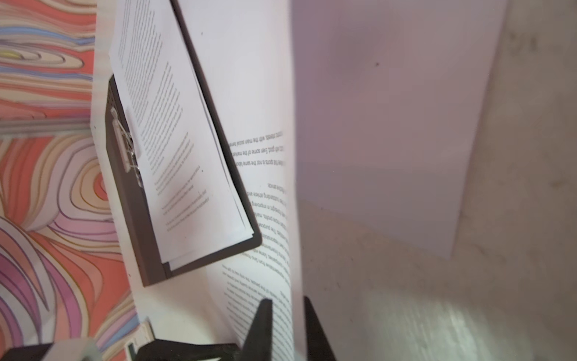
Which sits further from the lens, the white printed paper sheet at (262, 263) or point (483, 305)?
The white printed paper sheet at (262, 263)
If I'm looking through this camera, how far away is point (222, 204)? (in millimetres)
194 mm
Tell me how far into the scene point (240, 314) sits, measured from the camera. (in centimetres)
20.6 cm
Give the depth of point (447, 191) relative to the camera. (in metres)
0.082 m
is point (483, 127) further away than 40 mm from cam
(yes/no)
Yes
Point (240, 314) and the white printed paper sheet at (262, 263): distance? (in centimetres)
6.4 cm
